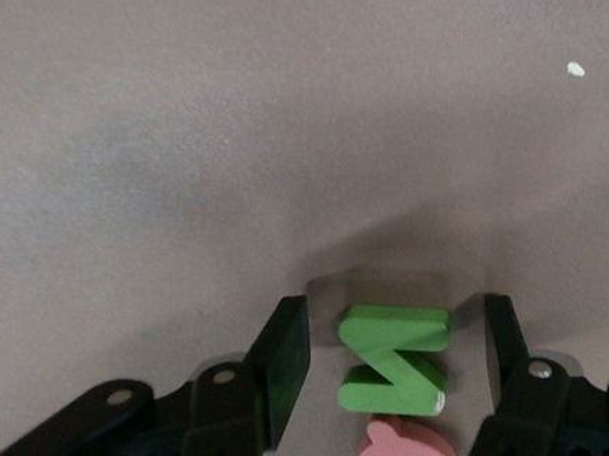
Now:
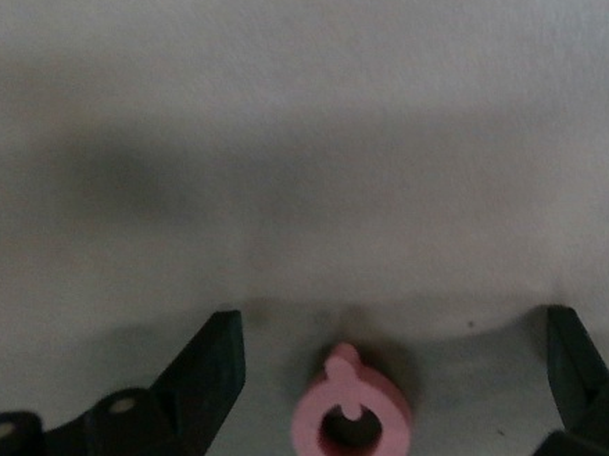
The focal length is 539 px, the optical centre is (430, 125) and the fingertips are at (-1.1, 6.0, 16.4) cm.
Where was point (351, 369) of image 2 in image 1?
[392, 430]
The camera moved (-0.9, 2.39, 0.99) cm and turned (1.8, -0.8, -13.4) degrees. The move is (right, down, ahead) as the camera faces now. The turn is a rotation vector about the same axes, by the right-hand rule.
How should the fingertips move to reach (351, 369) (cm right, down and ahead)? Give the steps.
Same point in image 1: (392, 430)
Lens distortion: small
Corrected for the turn = (392, 430) rotated by (-1.8, 0.8, 13.4) degrees = (326, 435)
Parallax in y = 435 - 369 = 66 px
Pixels from centre = 435 - 125 = 310 px
Depth = (focal length · move down - pixels from centre · move ahead) / parallax = (539 · 2.39 - 310 · 0.99) / 66 = (1288.21 - 306.9) / 66 = 981.31 / 66 = 14.9 cm
Right of the camera = (x - centre x) · depth / focal length = (351 - 430) · 14.9 / 539 = -2.2 cm
Down from the camera = (y - centre y) · depth / focal length = (369 - 125) · 14.9 / 539 = 6.7 cm
From the fingertips = (right, down, depth) - fingertips = (-2.2, 6.7, 14.9) - (-1.1, 6.0, 16.4) = (-1.1, 0.7, -1.5) cm
Between the fingers? yes
